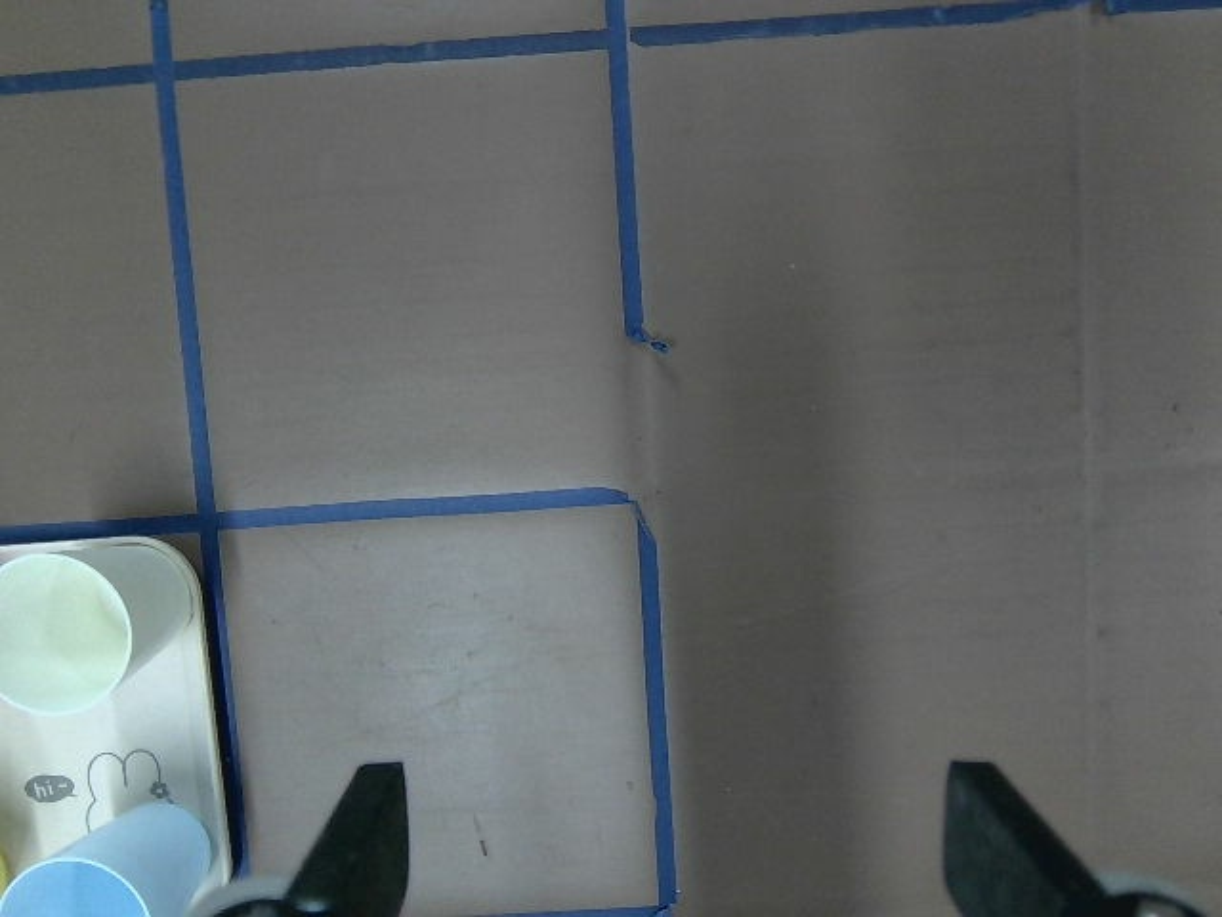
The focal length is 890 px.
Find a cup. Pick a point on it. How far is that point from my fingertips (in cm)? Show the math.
Where the fingertips would meet: at (684, 780), depth ≈ 16.0 cm
Cup: at (86, 612), depth ≈ 48.7 cm
Ahead = object depth − fingertip depth = 48.7 − 16.0 = 32.7 cm
Right of the fingertips ≈ -30.4 cm
Down from the fingertips ≈ 2.5 cm
Distance = √(ahead² + right² + down²) = √(32.7² + (-30.4)² + 2.5²) = 44.7 cm
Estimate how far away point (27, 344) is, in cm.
47.8
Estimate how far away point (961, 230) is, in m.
0.47
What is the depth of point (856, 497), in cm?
47.9
